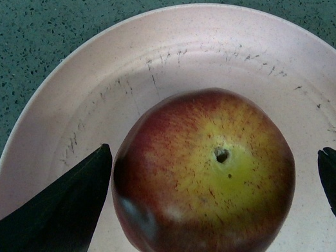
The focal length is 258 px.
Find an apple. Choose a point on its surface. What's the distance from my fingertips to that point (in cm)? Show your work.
Where the fingertips would meet: pixel (211, 155), depth ≈ 10.2 cm
Apple: pixel (202, 168), depth ≈ 8.5 cm
Forward = object depth - fingertip depth = 8.5 - 10.2 = -1.7 cm
Right of the fingertips ≈ -0.4 cm
Down from the fingertips ≈ 0.1 cm
Distance = sqrt(forward^2 + right^2 + down^2) = sqrt((-1.7)^2 + (-0.4)^2 + 0.1^2) = 1.7 cm
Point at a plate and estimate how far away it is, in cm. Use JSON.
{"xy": [177, 39], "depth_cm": 17.1}
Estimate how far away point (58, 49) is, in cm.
17.5
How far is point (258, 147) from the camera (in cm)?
9.2
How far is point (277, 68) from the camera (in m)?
0.177
